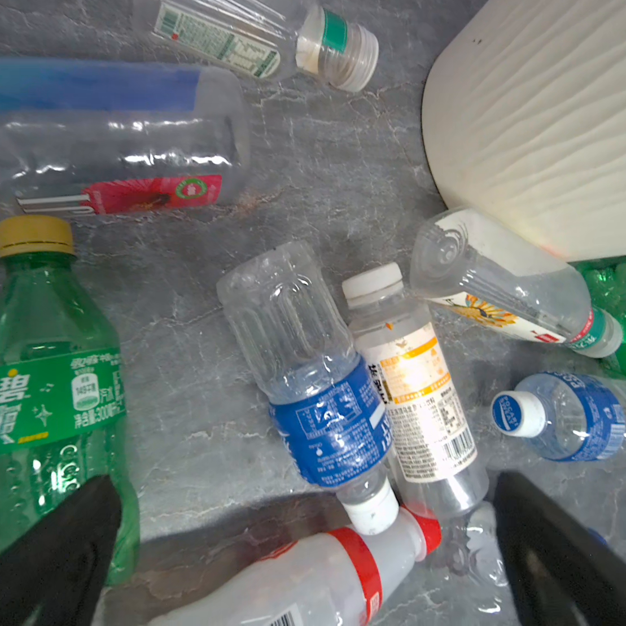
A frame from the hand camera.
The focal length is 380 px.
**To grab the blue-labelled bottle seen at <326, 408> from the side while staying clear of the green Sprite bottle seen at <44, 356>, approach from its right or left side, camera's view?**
right

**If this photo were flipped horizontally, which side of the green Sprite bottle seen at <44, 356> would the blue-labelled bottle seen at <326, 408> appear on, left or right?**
left

